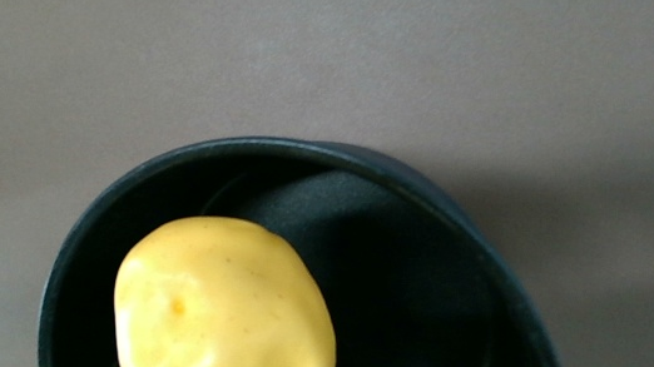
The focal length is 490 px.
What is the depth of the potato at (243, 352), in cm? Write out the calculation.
True size ≈ 5.5 cm
Endpoints: (118, 352), (336, 352)
Size in pixels = 336 − 118 = 218 px
Distance = focal length × true size ÷ size in pixels = 490 × 5.5 ÷ 218 = 12.4 cm
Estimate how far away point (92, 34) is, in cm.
25.0
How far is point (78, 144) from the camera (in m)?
0.262
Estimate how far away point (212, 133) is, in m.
0.236
